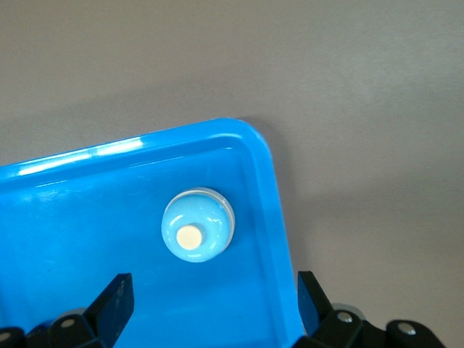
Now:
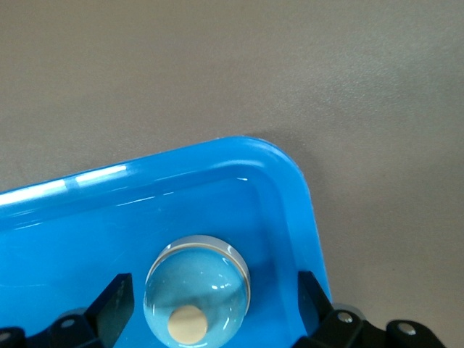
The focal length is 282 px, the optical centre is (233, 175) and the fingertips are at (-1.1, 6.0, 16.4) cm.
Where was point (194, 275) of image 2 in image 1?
[196, 209]
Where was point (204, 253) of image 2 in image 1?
[204, 197]
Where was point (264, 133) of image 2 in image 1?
[247, 118]
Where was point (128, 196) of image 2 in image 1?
[153, 158]
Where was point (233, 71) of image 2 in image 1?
[227, 74]
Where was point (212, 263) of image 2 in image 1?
[208, 204]
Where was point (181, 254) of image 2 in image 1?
[188, 196]
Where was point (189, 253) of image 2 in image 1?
[193, 196]
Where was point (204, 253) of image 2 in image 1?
[203, 197]
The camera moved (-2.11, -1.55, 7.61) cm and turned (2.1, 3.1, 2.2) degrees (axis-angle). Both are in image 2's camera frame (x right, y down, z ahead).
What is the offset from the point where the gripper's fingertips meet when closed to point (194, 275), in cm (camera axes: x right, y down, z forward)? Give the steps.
Same point in image 1: (196, 209)
Lens distortion: small
Without the rotation = (196, 209) rotated by (-2.1, -3.1, -2.2) degrees = (182, 222)
Shift in y = 222 - 275 = -53 px
Pixels from centre = 222 - 175 = 47 px
Depth = (focal length · move down - pixels from centre · move ahead) / shift = (282 · (-1.55) - 47 · 7.61) / (-53) = (-437.1 - 357.67) / (-53) = -794.77 / (-53) = 15.0 cm
Right of the camera = (x - centre x) · depth / focal length = (194 - 233) · 15.0 / 282 = -2.1 cm
Down from the camera = (y - centre y) · depth / focal length = (275 - 175) · 15.0 / 282 = 5.3 cm
Offset = (right, down, depth) - fingertips = (-2.1, 5.3, 15.0) - (-1.1, 6.0, 16.4) = (-1.0, -0.7, -1.4) cm
Would the fingertips close on that exact spot? yes
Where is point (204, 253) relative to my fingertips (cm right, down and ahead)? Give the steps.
Same point in image 1: (204, 197)
Lens distortion: small
Without the rotation = (204, 197) rotated by (-2.1, -3.1, -2.2) degrees = (189, 209)
Shift in y = 209 - 253 = -44 px
Pixels from centre = 209 - 175 = 34 px
Depth = (focal length · move down - pixels from centre · move ahead) / shift = (282 · (-1.55) - 34 · 7.61) / (-44) = (-437.1 - 258.74) / (-44) = -695.84 / (-44) = 15.8 cm
Right of the camera = (x - centre x) · depth / focal length = (204 - 233) · 15.8 / 282 = -1.6 cm
Down from the camera = (y - centre y) · depth / focal length = (253 - 175) · 15.8 / 282 = 4.4 cm
Offset = (right, down, depth) - fingertips = (-1.6, 4.4, 15.8) - (-1.1, 6.0, 16.4) = (-0.5, -1.6, -0.6) cm
Would the fingertips close on that exact spot? maybe
